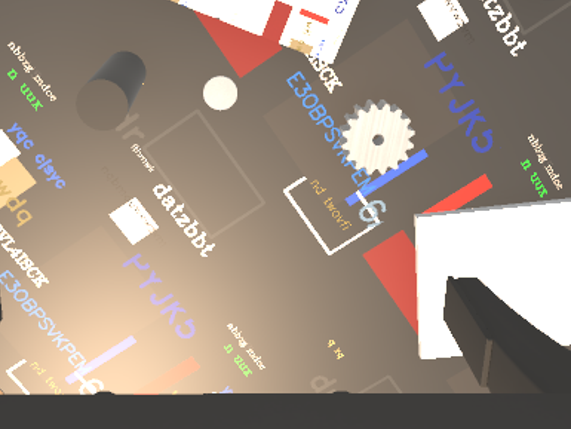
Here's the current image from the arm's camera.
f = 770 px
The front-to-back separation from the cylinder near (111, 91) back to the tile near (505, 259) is 131 mm.
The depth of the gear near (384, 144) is 419 mm.
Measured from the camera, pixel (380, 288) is 463 mm away.
